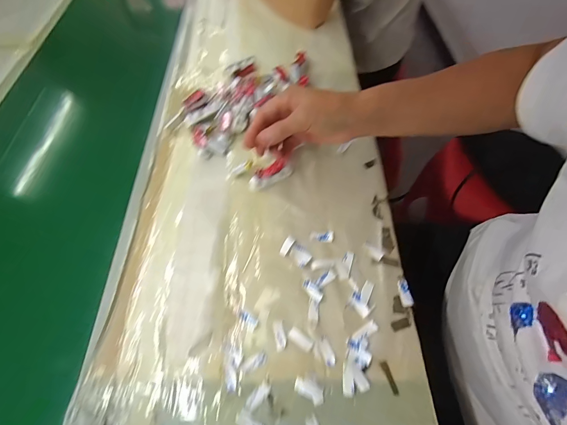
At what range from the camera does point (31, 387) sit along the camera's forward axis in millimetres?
403

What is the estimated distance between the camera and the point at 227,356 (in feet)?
1.02

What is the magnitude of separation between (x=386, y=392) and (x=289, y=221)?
0.670ft

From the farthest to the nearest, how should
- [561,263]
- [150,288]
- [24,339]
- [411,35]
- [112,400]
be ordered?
[411,35] > [24,339] > [150,288] > [112,400] > [561,263]

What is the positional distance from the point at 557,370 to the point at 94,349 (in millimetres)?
415

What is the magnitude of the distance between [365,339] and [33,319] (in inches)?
18.93

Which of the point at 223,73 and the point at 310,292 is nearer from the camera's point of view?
the point at 310,292

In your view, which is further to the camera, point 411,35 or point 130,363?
point 411,35

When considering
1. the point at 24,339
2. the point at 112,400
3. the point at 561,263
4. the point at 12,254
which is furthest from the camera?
the point at 12,254

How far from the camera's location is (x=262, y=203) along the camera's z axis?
399 mm

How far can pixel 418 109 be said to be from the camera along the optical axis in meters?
0.34

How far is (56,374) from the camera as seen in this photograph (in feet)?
1.40

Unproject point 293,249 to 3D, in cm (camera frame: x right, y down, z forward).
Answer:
(1.2, 4.4, 36.5)

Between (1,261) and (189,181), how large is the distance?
1.089 ft

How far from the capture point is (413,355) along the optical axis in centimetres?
29.9

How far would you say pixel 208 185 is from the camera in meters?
0.42

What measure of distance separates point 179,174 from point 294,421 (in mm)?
332

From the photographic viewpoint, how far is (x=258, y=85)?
0.51 metres

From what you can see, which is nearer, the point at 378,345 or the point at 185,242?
the point at 378,345

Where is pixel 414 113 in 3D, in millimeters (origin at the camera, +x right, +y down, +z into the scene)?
(148, -112, 348)

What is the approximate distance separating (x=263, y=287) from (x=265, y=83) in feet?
1.12

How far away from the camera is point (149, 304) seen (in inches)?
13.67

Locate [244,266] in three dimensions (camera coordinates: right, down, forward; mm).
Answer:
(-45, 62, 357)
